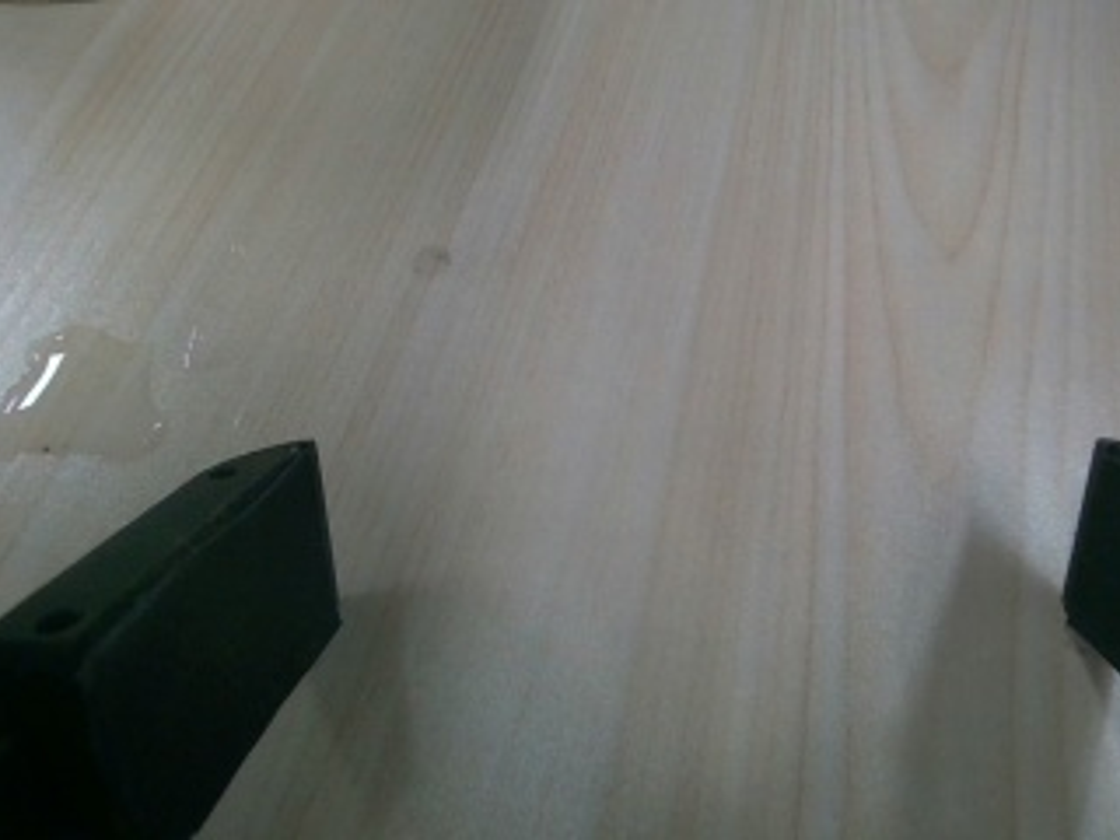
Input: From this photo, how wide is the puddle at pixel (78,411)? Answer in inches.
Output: Around 0.8 in.
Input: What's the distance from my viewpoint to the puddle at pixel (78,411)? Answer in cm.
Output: Around 10.8 cm.
